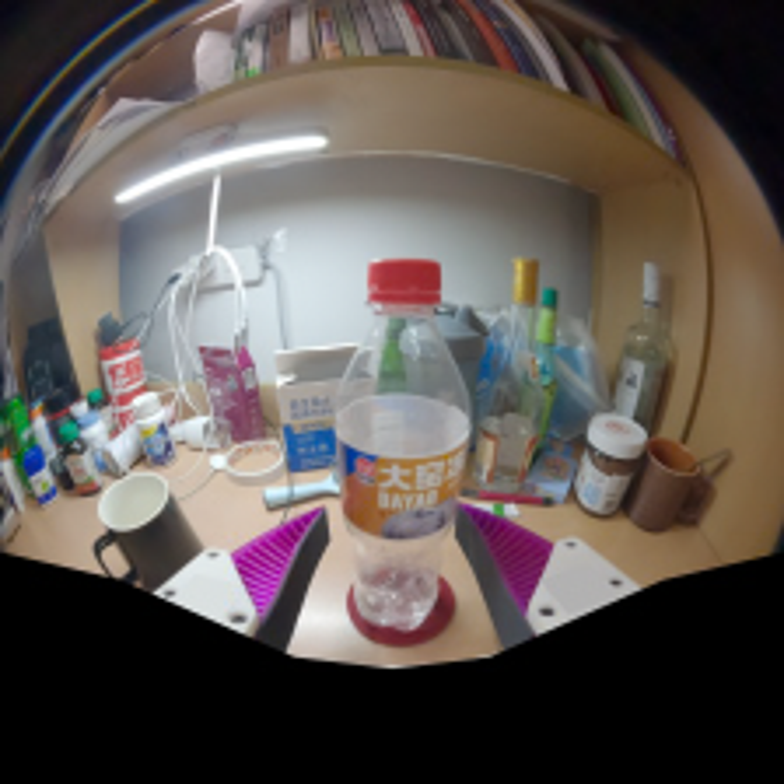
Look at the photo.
Tell me the x, y and z of the bottle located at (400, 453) as seen from the camera, in cm, with x forward, y left, z up. 11.6, -0.3, -2.4
Relative to the camera, where is the dark mug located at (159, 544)? Axes are x forward, y left, z up; units are cm. 16.8, 19.5, -12.8
